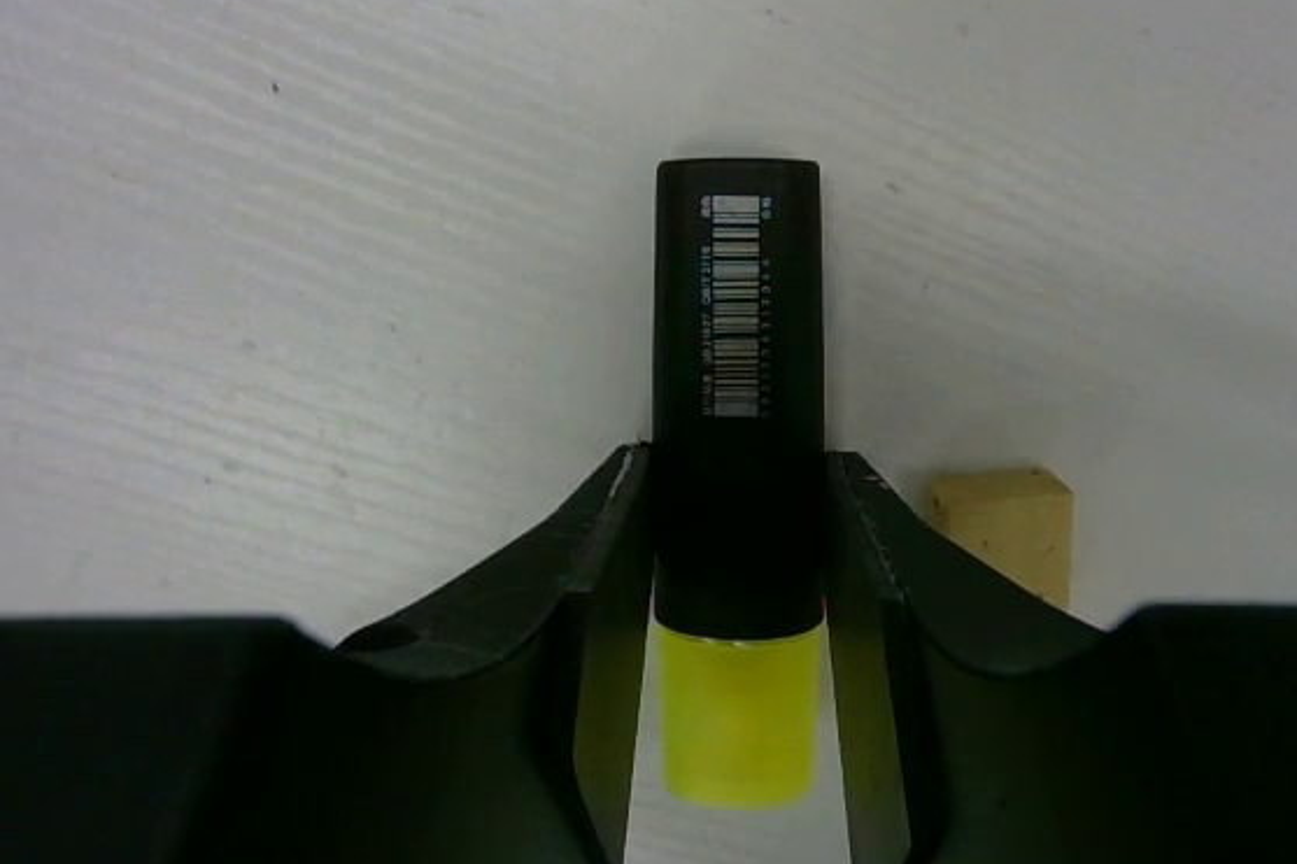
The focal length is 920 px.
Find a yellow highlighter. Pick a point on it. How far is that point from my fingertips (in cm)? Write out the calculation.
Where the fingertips would meet: at (737, 469), depth ~ 14.9 cm
Yellow highlighter: at (736, 310), depth ~ 13.1 cm
Forward = object depth - fingertip depth = 13.1 - 14.9 = -1.8 cm
Right of the fingertips ~ 0.0 cm
Down from the fingertips ~ -2.5 cm
Straight-line distance = sqrt(forward**2 + right**2 + down**2) = sqrt((-1.8)**2 + 0.0**2 + (-2.5)**2) = 3.1 cm
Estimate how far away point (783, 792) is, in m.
0.148
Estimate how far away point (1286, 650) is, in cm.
3.3
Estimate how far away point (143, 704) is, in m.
0.032
